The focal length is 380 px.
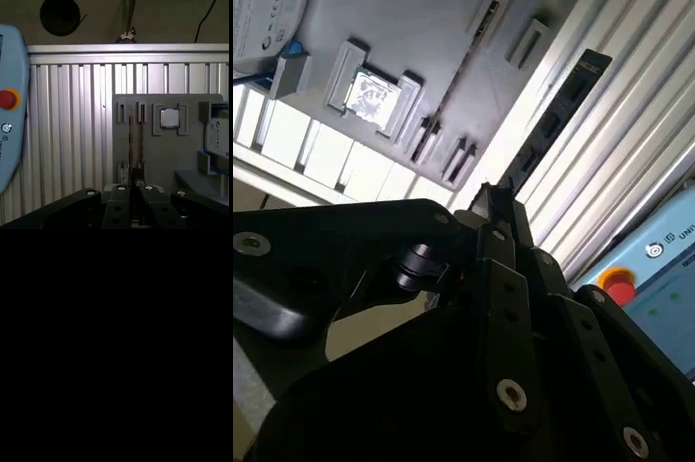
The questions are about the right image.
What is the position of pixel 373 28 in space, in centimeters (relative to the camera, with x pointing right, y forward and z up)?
(-6.9, 29.3, 15.5)

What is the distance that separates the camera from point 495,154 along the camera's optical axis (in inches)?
13.56

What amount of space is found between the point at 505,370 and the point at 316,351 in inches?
1.38

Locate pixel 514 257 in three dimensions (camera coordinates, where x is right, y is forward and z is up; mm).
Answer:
(15, 111, -8)

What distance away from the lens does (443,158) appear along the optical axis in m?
0.342

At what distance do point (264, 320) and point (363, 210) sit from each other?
0.037m

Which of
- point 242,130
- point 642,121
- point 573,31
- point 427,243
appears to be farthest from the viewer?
point 242,130

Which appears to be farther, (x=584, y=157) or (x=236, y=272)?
(x=584, y=157)

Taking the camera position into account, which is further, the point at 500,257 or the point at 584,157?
the point at 584,157

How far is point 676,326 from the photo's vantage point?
0.399 meters

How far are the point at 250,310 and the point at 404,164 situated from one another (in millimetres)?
288

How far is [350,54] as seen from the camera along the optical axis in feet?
0.969

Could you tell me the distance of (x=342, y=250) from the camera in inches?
3.28

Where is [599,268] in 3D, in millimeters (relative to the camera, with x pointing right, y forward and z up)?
(133, 365, -37)

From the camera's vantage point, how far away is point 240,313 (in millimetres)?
69

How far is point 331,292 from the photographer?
0.073m

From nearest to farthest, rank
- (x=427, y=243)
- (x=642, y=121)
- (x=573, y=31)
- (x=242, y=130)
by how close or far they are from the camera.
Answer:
1. (x=427, y=243)
2. (x=573, y=31)
3. (x=642, y=121)
4. (x=242, y=130)

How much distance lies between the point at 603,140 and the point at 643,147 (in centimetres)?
3.8

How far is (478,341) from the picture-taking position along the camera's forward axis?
0.072m

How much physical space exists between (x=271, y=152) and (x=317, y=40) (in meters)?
0.113

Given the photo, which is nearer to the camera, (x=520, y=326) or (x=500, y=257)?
(x=520, y=326)

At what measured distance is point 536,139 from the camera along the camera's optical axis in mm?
155

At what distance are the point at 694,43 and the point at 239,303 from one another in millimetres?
353
